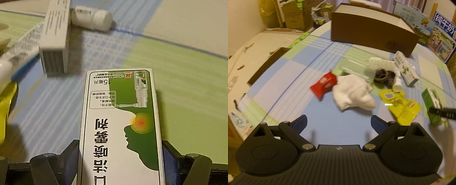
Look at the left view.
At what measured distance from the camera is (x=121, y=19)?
0.907 feet

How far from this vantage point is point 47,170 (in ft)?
0.273

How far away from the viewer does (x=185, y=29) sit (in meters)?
0.253

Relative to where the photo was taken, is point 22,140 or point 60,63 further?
point 60,63

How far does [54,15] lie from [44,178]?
0.200 metres

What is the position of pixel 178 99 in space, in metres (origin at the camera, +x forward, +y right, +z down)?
(0.200, 0.060, 0.007)

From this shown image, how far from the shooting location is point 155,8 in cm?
28.3

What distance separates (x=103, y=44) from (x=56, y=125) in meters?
0.110

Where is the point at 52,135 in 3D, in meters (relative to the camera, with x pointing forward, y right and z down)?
(0.195, -0.056, 0.039)

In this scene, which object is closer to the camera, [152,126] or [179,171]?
[179,171]

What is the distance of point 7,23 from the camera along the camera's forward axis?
31.6cm

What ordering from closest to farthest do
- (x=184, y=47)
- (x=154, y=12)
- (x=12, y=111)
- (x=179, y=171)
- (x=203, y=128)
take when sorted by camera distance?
(x=179, y=171), (x=203, y=128), (x=12, y=111), (x=184, y=47), (x=154, y=12)

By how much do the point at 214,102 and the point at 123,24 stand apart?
148 mm

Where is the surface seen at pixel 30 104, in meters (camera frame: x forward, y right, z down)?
(0.218, -0.086, 0.012)

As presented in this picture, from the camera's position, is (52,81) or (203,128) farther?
(52,81)

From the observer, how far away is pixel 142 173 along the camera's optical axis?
0.115 meters

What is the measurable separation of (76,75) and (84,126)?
0.104 meters

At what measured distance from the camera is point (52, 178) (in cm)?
7.7

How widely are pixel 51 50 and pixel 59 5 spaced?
0.075m

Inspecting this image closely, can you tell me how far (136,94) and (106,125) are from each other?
3.0cm

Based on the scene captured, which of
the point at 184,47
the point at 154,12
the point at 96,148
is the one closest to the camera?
the point at 96,148

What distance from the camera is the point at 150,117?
5.36 inches

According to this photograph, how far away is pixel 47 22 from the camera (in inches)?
8.94
